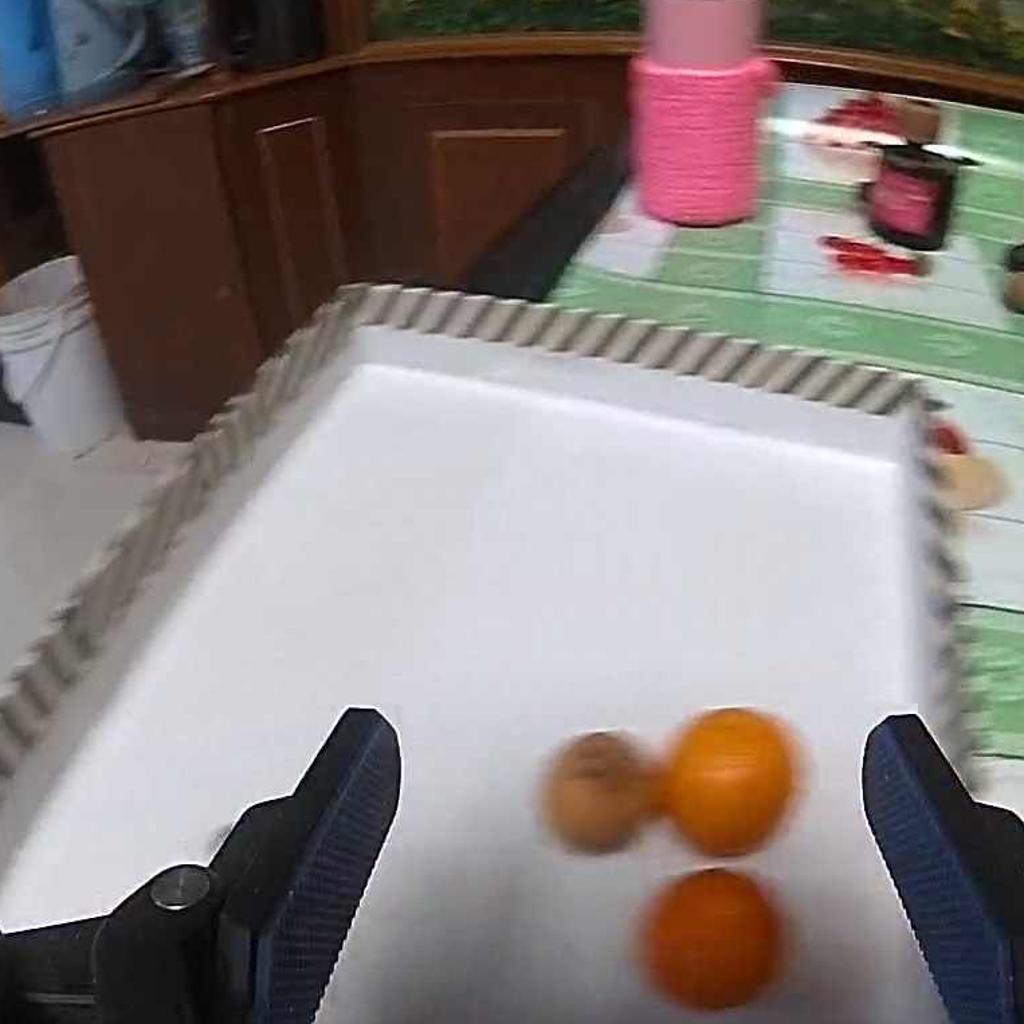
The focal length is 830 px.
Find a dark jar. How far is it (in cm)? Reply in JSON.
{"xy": [909, 196], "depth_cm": 45.6}
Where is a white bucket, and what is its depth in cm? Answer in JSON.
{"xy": [50, 350], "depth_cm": 139.5}
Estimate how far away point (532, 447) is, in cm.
29.6
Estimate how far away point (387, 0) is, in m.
1.168
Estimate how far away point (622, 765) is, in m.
0.178
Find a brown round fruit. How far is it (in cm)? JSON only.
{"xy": [596, 789], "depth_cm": 17.4}
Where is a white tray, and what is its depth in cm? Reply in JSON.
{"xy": [533, 485], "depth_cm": 28.1}
